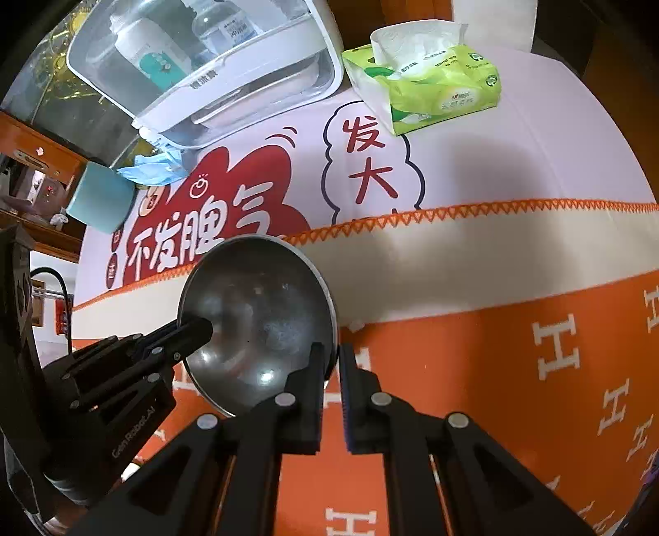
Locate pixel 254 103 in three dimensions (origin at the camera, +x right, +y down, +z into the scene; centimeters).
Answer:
(-8.7, -20.5, 22.3)

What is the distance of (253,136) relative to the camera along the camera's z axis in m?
0.256

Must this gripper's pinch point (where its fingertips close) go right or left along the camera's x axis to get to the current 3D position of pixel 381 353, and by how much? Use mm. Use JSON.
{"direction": "right", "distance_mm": 35}

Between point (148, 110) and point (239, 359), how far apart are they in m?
0.284

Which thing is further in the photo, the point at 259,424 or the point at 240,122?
the point at 240,122

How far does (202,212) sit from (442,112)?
271mm

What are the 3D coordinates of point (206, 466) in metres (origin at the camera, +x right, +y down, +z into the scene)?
(-0.033, 0.048, 0.047)

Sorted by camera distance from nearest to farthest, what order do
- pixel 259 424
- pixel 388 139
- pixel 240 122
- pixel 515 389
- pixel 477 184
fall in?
pixel 259 424 → pixel 515 389 → pixel 477 184 → pixel 388 139 → pixel 240 122

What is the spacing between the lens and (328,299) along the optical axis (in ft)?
0.402

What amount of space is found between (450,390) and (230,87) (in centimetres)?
32.7

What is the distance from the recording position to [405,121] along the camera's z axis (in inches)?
7.05

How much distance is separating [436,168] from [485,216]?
0.188ft

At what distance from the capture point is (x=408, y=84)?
0.483 ft

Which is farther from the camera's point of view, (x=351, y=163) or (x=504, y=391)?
(x=351, y=163)

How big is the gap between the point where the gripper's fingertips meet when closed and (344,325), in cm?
5.4

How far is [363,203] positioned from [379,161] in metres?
0.045

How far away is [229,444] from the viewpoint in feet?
0.202

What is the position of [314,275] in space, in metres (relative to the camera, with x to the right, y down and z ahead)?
(-0.008, -0.004, 0.127)

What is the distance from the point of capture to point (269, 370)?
148 millimetres

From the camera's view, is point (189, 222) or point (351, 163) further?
point (189, 222)

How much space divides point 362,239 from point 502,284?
11.3cm

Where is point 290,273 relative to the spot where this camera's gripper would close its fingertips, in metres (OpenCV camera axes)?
(-0.024, -0.042, 0.013)

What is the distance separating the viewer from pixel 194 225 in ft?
0.833

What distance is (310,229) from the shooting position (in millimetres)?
206

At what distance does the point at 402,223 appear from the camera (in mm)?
183

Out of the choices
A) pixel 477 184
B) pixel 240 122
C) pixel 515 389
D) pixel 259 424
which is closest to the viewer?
pixel 259 424

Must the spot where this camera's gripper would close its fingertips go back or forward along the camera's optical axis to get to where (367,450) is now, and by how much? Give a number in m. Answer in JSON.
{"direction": "back", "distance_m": 0.064}
